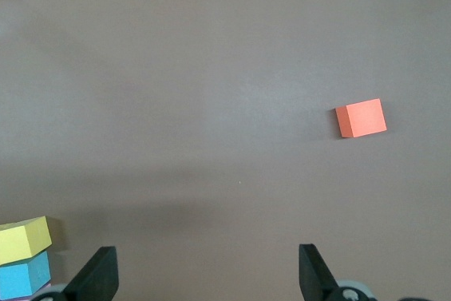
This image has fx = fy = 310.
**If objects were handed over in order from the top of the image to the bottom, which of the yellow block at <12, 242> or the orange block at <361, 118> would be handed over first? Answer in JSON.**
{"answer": "the orange block"}

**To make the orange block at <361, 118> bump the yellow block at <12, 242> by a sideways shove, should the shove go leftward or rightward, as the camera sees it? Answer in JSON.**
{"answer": "leftward"}

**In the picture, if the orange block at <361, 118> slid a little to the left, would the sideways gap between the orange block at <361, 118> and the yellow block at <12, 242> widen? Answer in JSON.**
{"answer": "no"}

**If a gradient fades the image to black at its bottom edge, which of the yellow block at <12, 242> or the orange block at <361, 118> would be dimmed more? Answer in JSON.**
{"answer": "the yellow block"}

